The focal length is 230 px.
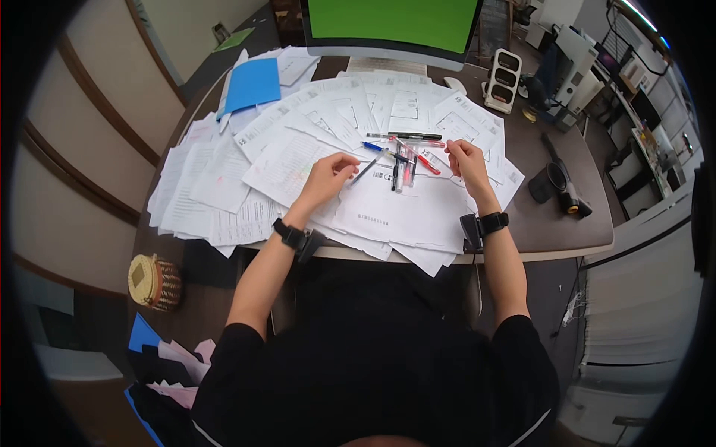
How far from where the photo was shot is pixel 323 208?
0.49m

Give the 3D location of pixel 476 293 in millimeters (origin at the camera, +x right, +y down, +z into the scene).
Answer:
(325, 208, 549)

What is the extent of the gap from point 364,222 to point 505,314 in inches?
13.33

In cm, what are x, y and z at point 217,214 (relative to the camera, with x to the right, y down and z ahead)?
(-34.2, -0.9, 47.6)

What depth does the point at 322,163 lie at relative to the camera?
1.388 ft

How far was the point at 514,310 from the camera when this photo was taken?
31.4 cm

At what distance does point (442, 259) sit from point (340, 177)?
273 mm

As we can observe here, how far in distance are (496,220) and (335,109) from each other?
0.50 m

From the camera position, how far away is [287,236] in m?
0.39

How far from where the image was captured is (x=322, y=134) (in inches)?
22.00

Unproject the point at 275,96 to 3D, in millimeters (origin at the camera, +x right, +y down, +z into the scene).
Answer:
(-261, -379, 608)

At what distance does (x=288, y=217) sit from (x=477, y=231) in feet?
1.18

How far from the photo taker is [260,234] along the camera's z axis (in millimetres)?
475

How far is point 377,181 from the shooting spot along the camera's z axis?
51.8cm

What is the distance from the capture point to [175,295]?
46.3 cm

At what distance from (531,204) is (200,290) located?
97.6 centimetres

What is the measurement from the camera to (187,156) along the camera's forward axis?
532 mm

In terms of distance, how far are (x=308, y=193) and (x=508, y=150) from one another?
1.894ft
